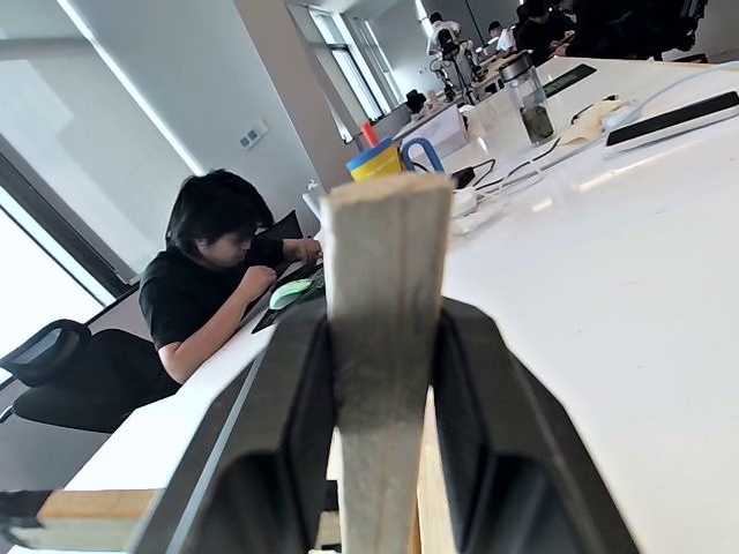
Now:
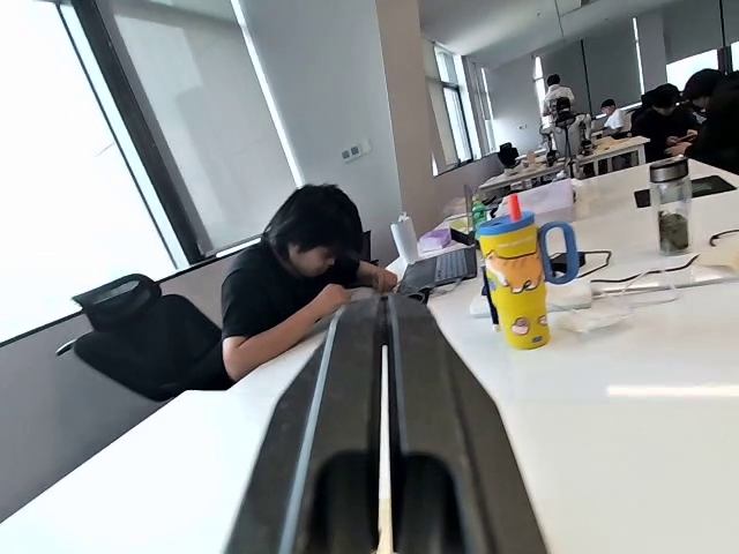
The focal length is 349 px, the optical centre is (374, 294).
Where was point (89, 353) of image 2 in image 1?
[32, 410]
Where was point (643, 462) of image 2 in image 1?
[506, 312]
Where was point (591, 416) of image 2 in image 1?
[471, 294]
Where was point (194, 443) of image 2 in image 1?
[147, 450]
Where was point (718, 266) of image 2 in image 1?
[575, 140]
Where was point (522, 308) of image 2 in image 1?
hidden
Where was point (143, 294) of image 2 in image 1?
[71, 339]
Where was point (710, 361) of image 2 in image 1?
[562, 218]
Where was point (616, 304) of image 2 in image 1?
[495, 200]
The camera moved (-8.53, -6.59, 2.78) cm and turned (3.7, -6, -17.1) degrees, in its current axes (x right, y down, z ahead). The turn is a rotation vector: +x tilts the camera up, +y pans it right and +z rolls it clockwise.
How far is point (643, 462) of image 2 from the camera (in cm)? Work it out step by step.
Match in image 1: (506, 312)
Lens distortion: small
With the camera's turn undone = (506, 312) rotated by (-3.7, 6, 17.1) degrees = (535, 382)
Disparity in x = 535 - 643 = -108 px
Pixels from centre = 535 - 374 = 161 px
Depth = (focal length * move right - pixels from centre * move ahead) / disparity = (349 * (-8.53) - 161 * 2.78) / (-108) = (-2976.97 - 447.58) / (-108) = -3424.55 / (-108) = 31.7 cm
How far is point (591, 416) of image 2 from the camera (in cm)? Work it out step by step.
Match in image 1: (471, 294)
Lens distortion: small
With the camera's turn undone = (471, 294) rotated by (-3.7, 6, 17.1) degrees = (504, 352)
Disparity in x = 504 - 591 = -87 px
Pixels from centre = 504 - 374 = 130 px
Depth = (focal length * move right - pixels from centre * move ahead) / disparity = (349 * (-8.53) - 130 * 2.78) / (-87) = (-2976.97 - 361.4) / (-87) = -3338.37 / (-87) = 38.4 cm
